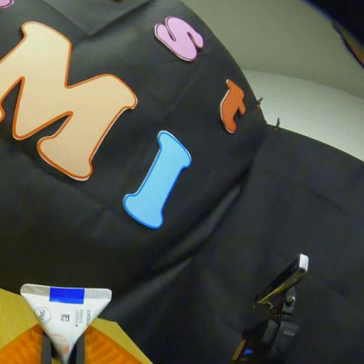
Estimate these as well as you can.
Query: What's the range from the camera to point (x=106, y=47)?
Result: 50.5 centimeters.
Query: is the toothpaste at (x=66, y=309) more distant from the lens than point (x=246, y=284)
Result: No.
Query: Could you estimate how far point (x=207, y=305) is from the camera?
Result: 78.0 centimeters.
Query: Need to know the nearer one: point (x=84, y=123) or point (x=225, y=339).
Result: Point (x=84, y=123).
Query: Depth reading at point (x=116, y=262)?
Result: 61.5 centimeters.
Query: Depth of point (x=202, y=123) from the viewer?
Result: 77.4 centimeters.
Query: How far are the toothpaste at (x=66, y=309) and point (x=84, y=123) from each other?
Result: 47.5 centimeters.
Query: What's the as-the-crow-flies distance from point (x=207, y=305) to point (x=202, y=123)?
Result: 68.3 centimeters.
